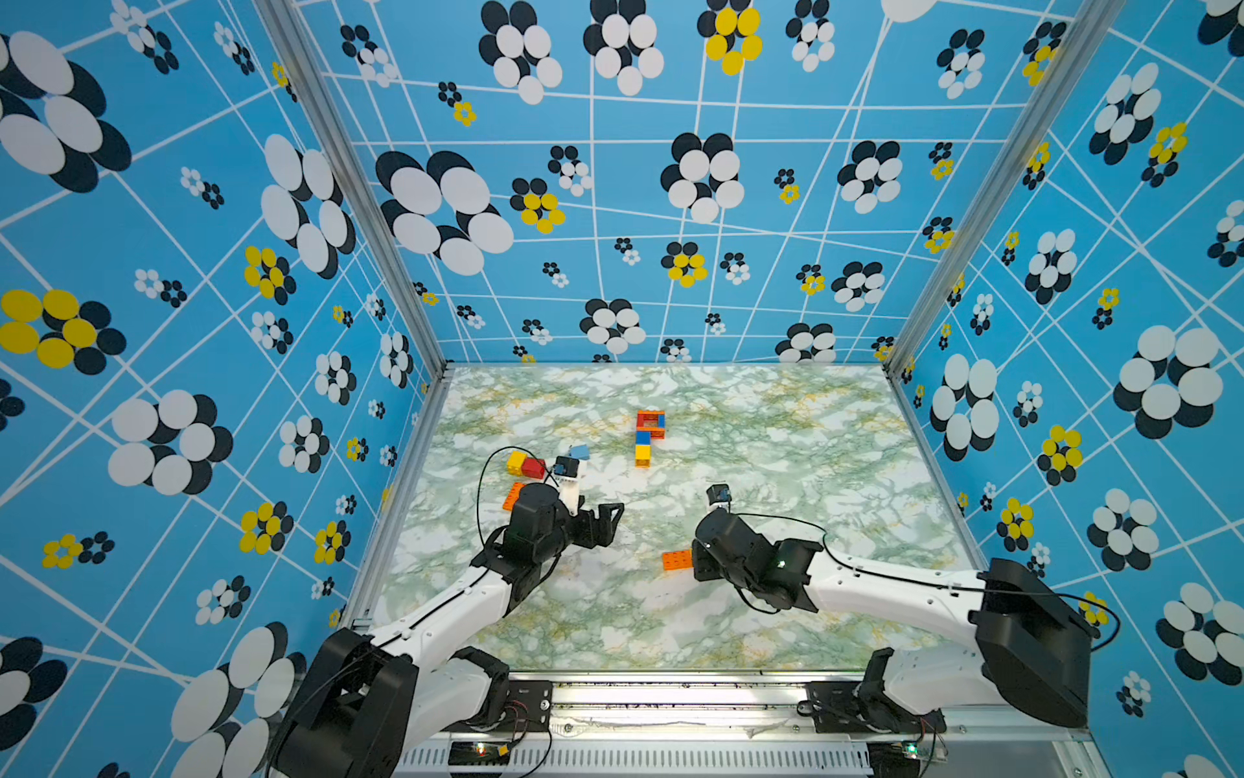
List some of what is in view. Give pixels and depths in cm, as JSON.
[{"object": "orange lego plate", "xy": [652, 421], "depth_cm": 110.4}]
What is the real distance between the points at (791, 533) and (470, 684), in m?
0.624
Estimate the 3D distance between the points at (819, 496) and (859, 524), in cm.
8.9
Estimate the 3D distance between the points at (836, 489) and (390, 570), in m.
0.902
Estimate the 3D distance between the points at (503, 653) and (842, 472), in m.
0.756
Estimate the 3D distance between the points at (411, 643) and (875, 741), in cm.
70.0
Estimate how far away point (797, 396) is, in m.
1.160
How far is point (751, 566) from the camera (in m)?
0.630
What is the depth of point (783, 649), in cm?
80.6
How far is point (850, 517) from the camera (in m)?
0.957
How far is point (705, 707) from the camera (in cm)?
76.3
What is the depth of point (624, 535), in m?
0.934
